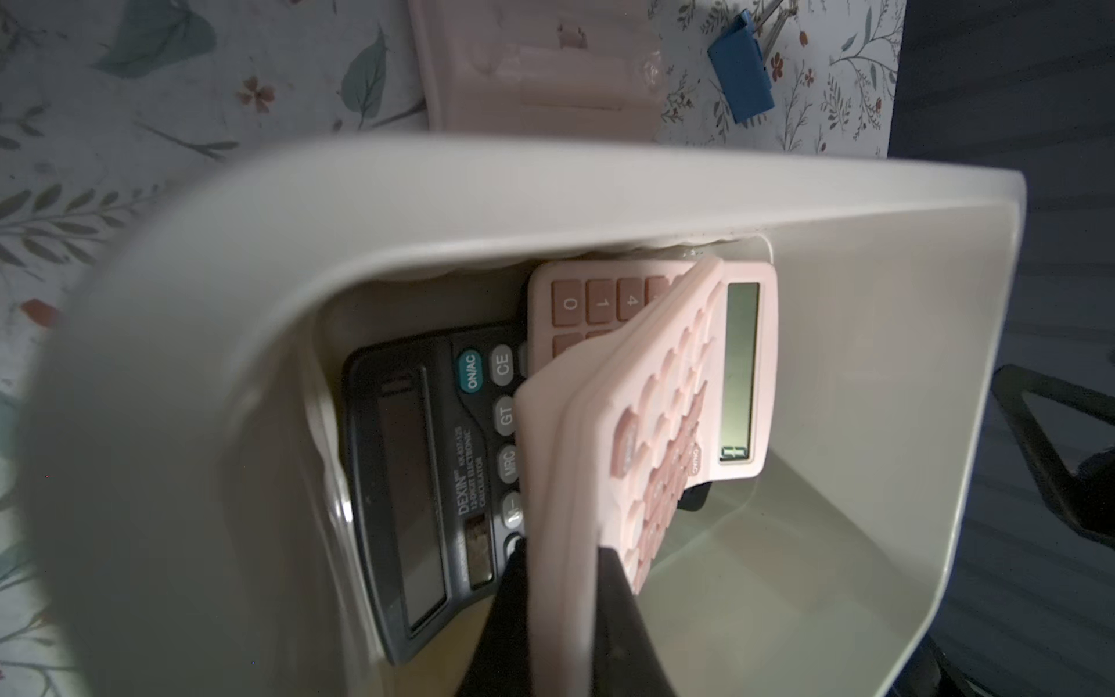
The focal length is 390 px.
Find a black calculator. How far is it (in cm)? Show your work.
Position in the image: (431, 456)
Edge pixels: (434, 333), (434, 635)
Apparent size = 635 − 333 = 302 px
Actual size ≈ 12.2 cm
Depth = focal length × actual size ÷ apparent size = 390 × 12.2 ÷ 302 = 15.8 cm
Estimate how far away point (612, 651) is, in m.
0.07
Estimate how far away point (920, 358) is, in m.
0.19
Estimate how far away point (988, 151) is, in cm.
39.3
